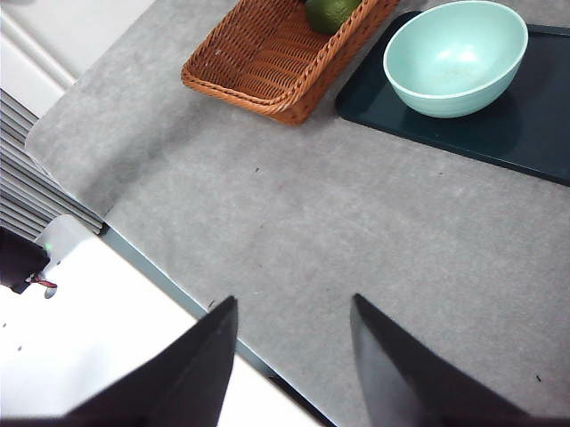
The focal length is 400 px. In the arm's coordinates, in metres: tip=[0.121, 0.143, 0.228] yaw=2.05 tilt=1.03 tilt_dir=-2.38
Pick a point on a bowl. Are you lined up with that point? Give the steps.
Bowl: pixel (454, 57)
Where the gripper would land if it went straight down: (416, 410)
Offset right in the picture ≈ 0.092 m
Offset up in the picture ≈ 0.316 m
Picture right, in the arm's axes = (cos(yaw), sin(yaw)) = (cos(2.05), sin(2.05)) = (-0.461, 0.887)
Picture up, in the arm's axes = (-sin(yaw), cos(yaw)) = (-0.887, -0.461)
Move = offset right * picture right + offset up * picture up = 0.092 * (-0.461, 0.887) + 0.316 * (-0.887, -0.461) = (-0.323, -0.064) m
New position = tip + move = (0.121, 0.143) + (-0.323, -0.064) = (-0.202, 0.079) m
Length of the move = sqrt((-0.323)^2 + (-0.064)^2) = 0.329 m
Lined up (within 0.02 m)? 0.329 >= 0.02, so no
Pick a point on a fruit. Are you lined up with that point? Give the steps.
Fruit: pixel (327, 15)
Where the gripper would land if it went straight down: (416, 410)
Offset right in the picture ≈ -0.024 m
Offset up in the picture ≈ 0.403 m
Picture right, in the arm's axes = (cos(yaw), sin(yaw)) = (cos(2.05), sin(2.05)) = (-0.461, 0.887)
Picture up, in the arm's axes = (-sin(yaw), cos(yaw)) = (-0.887, -0.461)
Move = offset right * picture right + offset up * picture up = -0.024 * (-0.461, 0.887) + 0.403 * (-0.887, -0.461) = (-0.346, -0.207) m
New position = tip + move = (0.121, 0.143) + (-0.346, -0.207) = (-0.225, -0.064) m
Length of the move = sqrt((-0.346)^2 + (-0.207)^2) = 0.403 m
Lined up (within 0.02 m)? 0.403 >= 0.02, so no
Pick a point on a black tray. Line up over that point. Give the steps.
Black tray: pixel (519, 133)
Where the gripper would land if it went straight down: (416, 410)
Offset right in the picture ≈ 0.124 m
Offset up in the picture ≈ 0.213 m
Picture right, in the arm's axes = (cos(yaw), sin(yaw)) = (cos(2.05), sin(2.05)) = (-0.461, 0.887)
Picture up, in the arm's axes = (-sin(yaw), cos(yaw)) = (-0.887, -0.461)
Move = offset right * picture right + offset up * picture up = 0.124 * (-0.461, 0.887) + 0.213 * (-0.887, -0.461) = (-0.246, 0.012) m
New position = tip + move = (0.121, 0.143) + (-0.246, 0.012) = (-0.125, 0.155) m
Length of the move = sqrt((-0.246)^2 + 0.012^2) = 0.246 m
Lined up before moving (within 0.02 m)? 0.246 >= 0.02, so no
